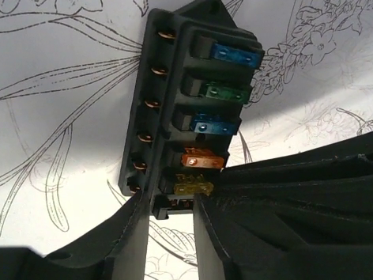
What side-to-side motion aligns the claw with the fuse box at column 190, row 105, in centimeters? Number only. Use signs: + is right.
1.3
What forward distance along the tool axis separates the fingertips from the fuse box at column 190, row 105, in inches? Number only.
0.8
